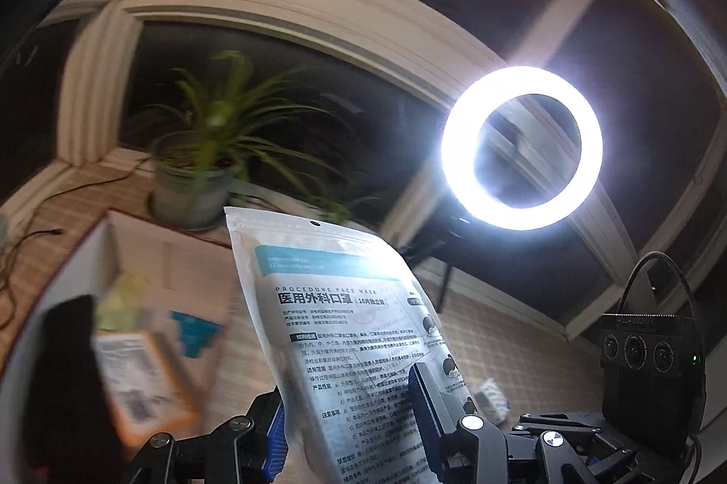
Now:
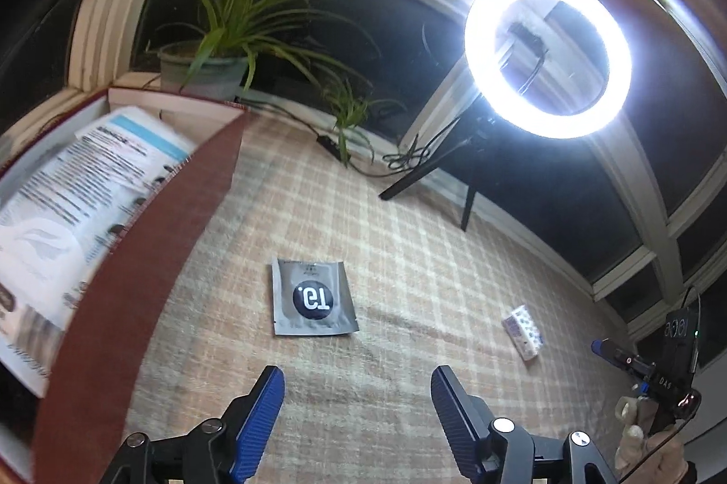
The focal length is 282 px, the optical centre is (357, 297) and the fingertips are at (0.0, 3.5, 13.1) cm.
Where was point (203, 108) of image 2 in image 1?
[208, 249]
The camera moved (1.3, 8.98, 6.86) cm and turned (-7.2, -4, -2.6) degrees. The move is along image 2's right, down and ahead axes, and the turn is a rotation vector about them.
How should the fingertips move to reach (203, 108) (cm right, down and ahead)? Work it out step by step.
Match in image 1: (208, 249)
Lens distortion: too large to triangulate
Depth ≈ 19.1 cm
Right of the camera ≈ -14.5 cm
Down from the camera ≈ -17.9 cm
Offset = (right, down, depth) - fingertips = (-14.5, -17.9, 19.1) - (0.0, 3.5, 13.1) = (-14.5, -21.4, 6.0) cm
Is that point where the fingertips would close? no
